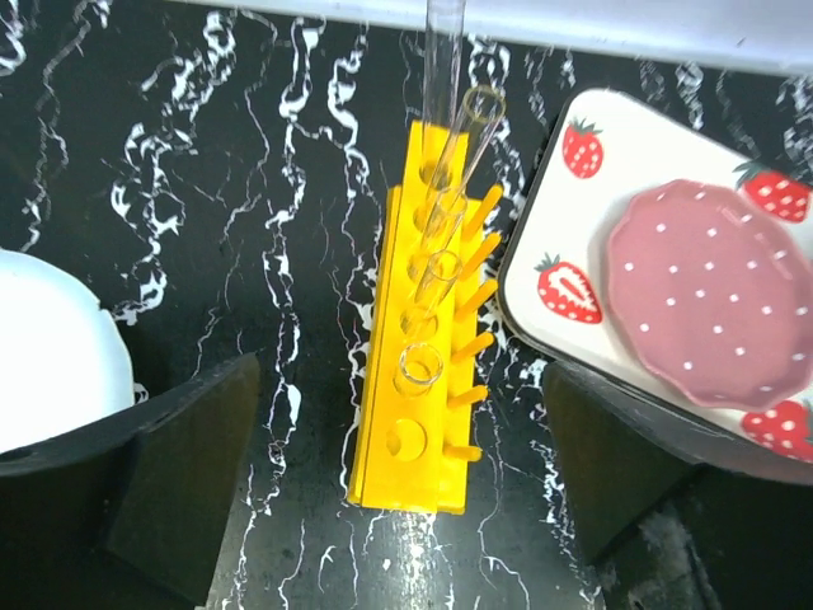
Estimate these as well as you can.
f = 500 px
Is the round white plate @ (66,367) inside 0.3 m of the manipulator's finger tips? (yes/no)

yes

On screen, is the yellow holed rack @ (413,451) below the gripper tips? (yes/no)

yes

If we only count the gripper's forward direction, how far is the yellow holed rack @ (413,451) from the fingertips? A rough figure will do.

roughly 0.03 m

